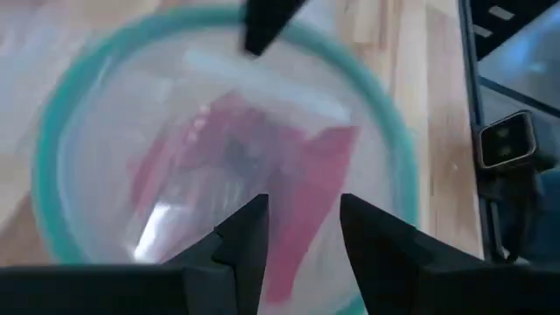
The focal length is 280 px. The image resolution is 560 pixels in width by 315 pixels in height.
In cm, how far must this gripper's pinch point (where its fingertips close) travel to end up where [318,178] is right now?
10.6

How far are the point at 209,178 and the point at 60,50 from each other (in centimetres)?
14.0

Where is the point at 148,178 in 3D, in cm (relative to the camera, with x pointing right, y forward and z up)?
(-8.3, 17.5, -1.2)

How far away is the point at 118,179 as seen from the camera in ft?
0.558

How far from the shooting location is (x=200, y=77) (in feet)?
0.723

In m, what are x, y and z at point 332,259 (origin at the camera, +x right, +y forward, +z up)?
(0.034, 0.189, -0.067)

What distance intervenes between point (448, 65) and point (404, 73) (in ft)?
0.256

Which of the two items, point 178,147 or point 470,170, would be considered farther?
point 470,170

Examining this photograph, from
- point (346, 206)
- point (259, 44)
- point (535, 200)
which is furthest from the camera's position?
point (535, 200)

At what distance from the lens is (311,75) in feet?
0.845

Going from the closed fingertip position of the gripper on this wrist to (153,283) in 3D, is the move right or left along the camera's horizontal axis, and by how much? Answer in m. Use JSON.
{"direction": "left", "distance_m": 0.026}

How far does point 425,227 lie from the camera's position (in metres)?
0.229

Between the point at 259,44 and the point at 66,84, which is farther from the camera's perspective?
the point at 66,84

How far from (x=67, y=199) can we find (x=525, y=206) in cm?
32.8

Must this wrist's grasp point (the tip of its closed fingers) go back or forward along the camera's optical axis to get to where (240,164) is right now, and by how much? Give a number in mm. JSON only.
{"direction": "forward", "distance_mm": 89}

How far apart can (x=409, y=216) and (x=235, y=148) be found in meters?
0.148

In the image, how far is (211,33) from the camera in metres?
0.242

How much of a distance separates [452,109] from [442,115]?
0.069 ft

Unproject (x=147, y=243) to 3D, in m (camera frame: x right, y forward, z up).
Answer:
(-0.078, 0.162, -0.048)

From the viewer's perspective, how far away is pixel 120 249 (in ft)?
0.517

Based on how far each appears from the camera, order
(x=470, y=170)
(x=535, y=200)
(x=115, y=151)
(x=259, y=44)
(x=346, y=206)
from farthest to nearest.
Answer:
(x=470, y=170)
(x=535, y=200)
(x=115, y=151)
(x=259, y=44)
(x=346, y=206)

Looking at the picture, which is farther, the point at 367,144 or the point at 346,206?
the point at 367,144

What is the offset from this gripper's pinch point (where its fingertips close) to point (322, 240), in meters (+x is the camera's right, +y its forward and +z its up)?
(0.017, 0.084, -0.036)

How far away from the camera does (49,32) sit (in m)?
0.200

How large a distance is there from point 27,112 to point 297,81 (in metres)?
0.191

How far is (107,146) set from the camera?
177 mm

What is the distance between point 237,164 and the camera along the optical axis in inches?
7.80
